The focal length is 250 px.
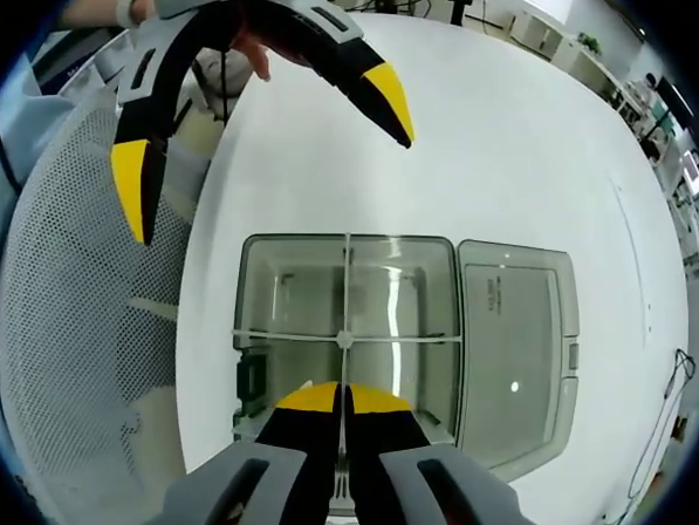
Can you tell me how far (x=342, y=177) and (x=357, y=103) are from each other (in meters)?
0.076

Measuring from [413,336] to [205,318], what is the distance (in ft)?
0.498

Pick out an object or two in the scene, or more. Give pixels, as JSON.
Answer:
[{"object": "clear divider", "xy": [344, 281]}]

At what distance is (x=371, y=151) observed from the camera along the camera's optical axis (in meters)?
0.203

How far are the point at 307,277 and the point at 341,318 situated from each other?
1.44 inches

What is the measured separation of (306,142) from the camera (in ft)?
0.683

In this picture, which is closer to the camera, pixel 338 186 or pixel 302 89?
pixel 338 186

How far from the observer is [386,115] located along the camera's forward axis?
4.62 inches

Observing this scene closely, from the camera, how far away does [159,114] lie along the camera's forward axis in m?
0.073

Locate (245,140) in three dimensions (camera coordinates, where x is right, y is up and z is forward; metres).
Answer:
(-0.104, 0.126, 0.214)

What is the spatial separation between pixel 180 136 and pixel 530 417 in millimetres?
1946

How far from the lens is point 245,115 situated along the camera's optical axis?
0.228m

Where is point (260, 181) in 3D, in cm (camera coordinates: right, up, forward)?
(-7.6, 7.1, 19.6)

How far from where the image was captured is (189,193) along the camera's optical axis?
19.9 cm

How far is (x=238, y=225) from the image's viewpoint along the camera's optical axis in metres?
0.183

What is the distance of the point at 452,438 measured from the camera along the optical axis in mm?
95

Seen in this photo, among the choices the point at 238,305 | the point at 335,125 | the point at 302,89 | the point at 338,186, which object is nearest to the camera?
the point at 238,305
